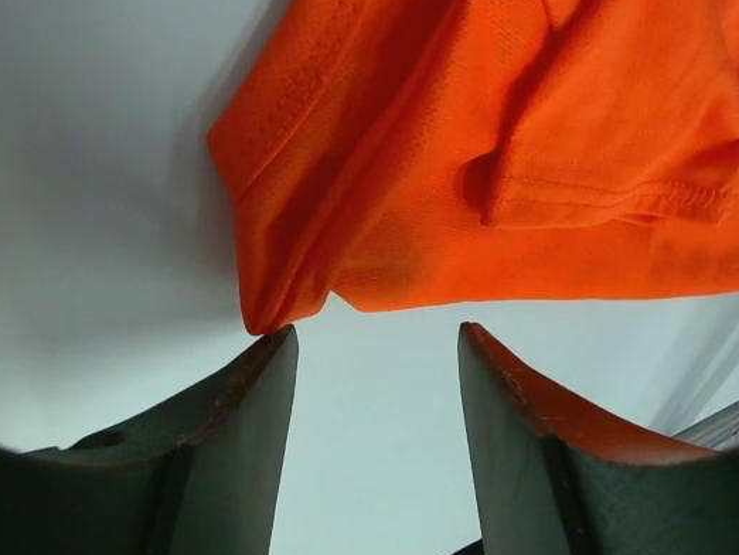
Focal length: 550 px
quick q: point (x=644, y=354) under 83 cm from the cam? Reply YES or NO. YES.
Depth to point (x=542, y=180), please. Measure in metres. About 0.159 m from the camera.
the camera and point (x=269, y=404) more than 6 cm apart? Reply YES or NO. YES.
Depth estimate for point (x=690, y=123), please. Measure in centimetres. About 18.5 cm.
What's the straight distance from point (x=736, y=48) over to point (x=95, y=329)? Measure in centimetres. Approximately 23.2 cm.
